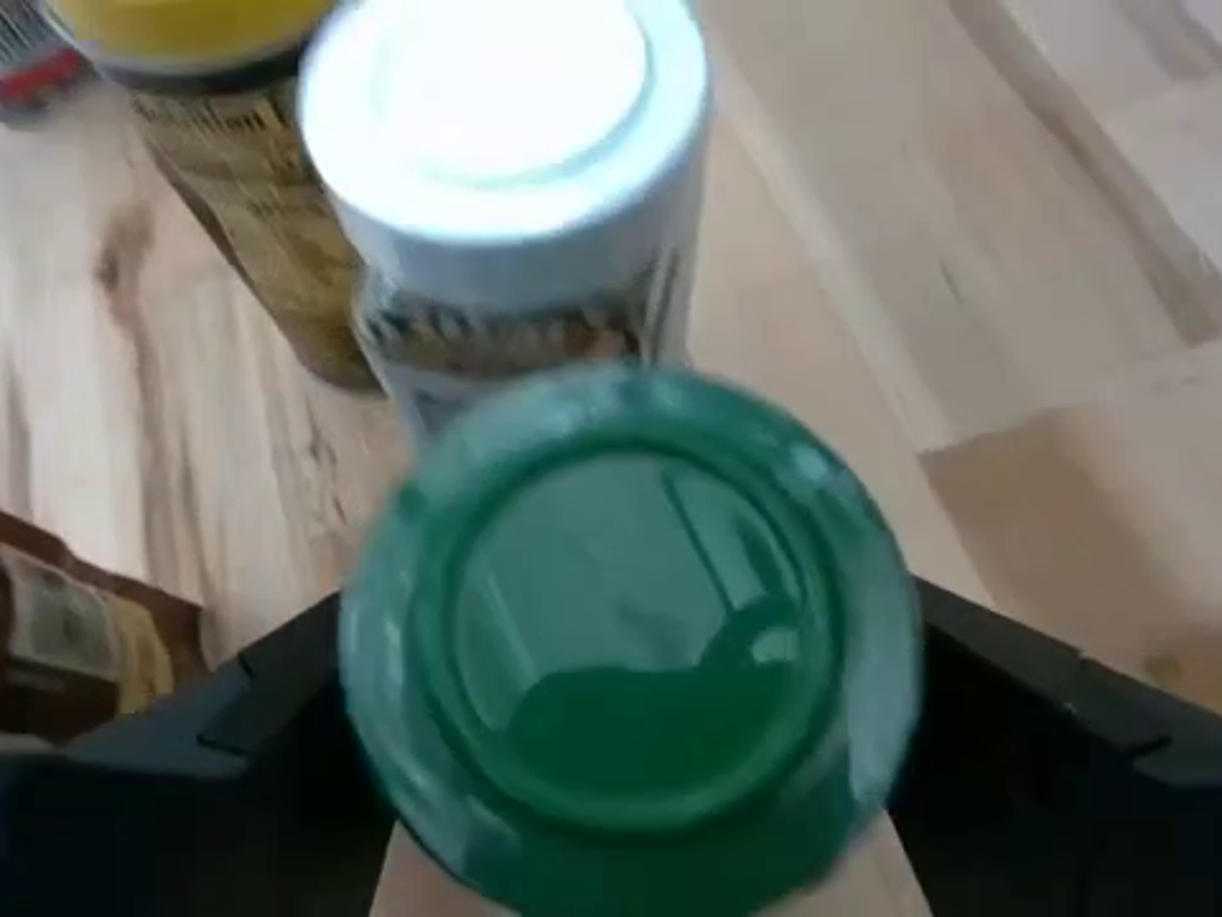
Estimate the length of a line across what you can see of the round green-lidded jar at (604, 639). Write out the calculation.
True size ~ 4.8 cm
Opposite edges: (339, 639), (922, 639)
Size in the image = 922 - 339 = 583 px
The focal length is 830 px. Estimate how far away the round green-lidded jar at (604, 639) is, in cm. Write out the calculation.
Depth = focal length * true size / size in the image = 830 * 4.8 / 583 = 6.8 cm
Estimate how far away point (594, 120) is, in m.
0.087
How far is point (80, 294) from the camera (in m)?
0.216
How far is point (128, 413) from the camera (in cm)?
20.0
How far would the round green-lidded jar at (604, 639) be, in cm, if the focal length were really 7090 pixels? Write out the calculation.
Depth = focal length * true size / size in the image = 7090 * 4.8 / 583 = 58.4 cm
